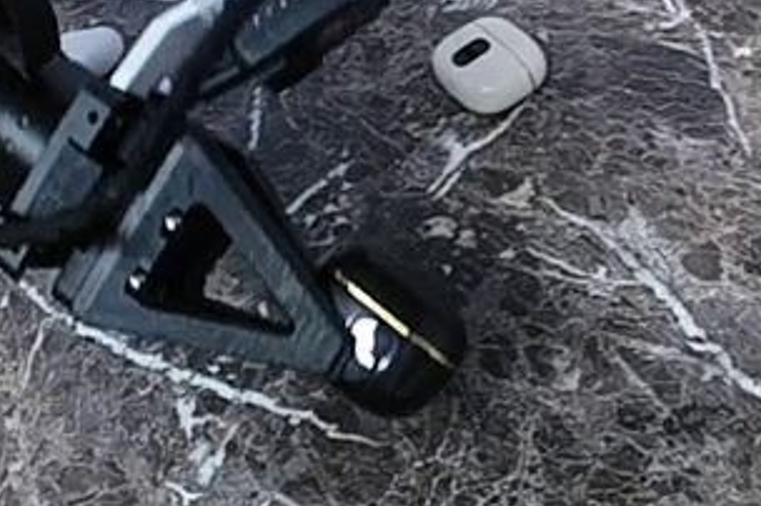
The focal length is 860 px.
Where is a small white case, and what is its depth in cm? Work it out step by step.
Position in the image: (486, 63)
Edges: (451, 94), (530, 35)
Span in the image = sqrt((530 - 451)^2 + (94 - 35)^2) = 99 px
Actual span: about 4.5 cm
Distance from the camera = focal length * actual span / span in the image = 860 * 4.5 / 99 = 39.1 cm
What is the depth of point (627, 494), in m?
0.260
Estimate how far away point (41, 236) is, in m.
0.233
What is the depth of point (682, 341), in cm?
28.9
